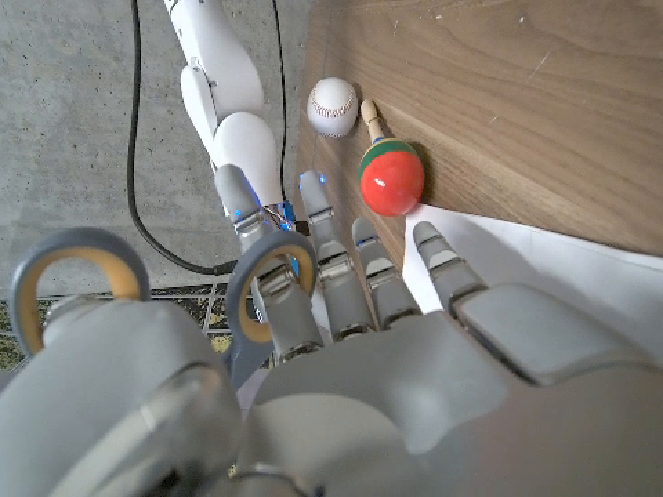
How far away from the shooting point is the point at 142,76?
2.340 ft

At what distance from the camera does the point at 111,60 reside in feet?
2.24

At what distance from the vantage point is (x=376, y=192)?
0.26 metres

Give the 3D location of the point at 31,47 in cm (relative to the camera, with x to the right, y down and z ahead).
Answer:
(-65.5, -40.1, 63.7)

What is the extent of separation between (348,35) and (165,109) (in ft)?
1.74

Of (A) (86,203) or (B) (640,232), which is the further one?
(A) (86,203)

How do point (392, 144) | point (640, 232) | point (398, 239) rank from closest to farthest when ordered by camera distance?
1. point (640, 232)
2. point (392, 144)
3. point (398, 239)

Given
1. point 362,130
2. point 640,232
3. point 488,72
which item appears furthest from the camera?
point 362,130

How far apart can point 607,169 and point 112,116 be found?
0.94m

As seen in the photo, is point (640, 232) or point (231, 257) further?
point (231, 257)

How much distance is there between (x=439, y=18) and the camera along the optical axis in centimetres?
26.3

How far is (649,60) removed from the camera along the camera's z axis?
0.13 m

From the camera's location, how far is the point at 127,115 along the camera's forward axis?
74.6 centimetres

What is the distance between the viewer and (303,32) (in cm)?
75.3

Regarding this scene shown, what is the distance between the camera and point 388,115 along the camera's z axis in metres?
0.35

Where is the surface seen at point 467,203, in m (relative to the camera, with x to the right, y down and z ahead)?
(0.097, -0.029, 0.229)

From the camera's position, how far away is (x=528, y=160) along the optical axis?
184 mm

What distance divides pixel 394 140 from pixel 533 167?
0.395ft

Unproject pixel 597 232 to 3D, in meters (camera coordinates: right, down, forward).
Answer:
(0.121, -0.006, 0.149)

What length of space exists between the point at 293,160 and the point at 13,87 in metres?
0.67

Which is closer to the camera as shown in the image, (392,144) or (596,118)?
(596,118)

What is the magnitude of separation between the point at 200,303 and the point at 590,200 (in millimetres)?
946

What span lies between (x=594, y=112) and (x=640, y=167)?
0.03 meters
